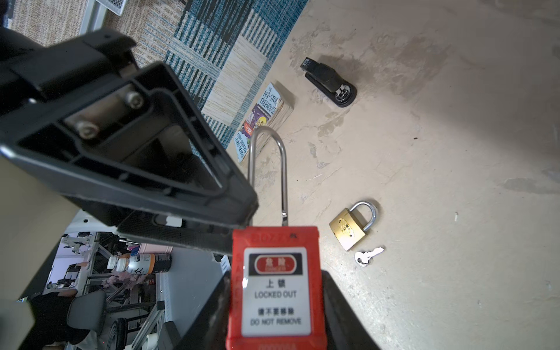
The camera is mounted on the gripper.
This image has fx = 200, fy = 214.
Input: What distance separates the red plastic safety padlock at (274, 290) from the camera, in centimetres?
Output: ~8.0 centimetres.
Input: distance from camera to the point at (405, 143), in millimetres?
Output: ~283 millimetres.
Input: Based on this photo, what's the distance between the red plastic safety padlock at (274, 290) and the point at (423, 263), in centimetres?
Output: ~24.6 centimetres.
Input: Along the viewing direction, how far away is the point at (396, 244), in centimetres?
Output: ~26.3 centimetres.
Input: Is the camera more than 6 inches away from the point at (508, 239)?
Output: Yes.
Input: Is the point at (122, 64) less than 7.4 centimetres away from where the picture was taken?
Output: No.
